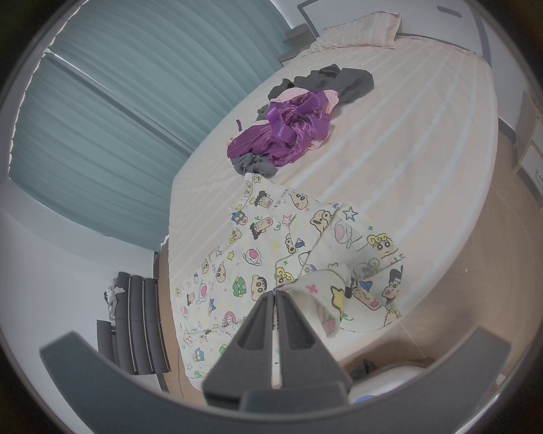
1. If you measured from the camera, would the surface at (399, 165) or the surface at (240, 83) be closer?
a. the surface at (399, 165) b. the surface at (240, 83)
a. the surface at (399, 165)
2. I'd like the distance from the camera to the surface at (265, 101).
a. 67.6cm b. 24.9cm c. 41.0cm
a. 67.6cm
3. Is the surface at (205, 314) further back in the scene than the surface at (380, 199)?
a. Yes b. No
a. Yes
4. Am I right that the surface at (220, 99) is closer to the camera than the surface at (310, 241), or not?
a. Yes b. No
b. No
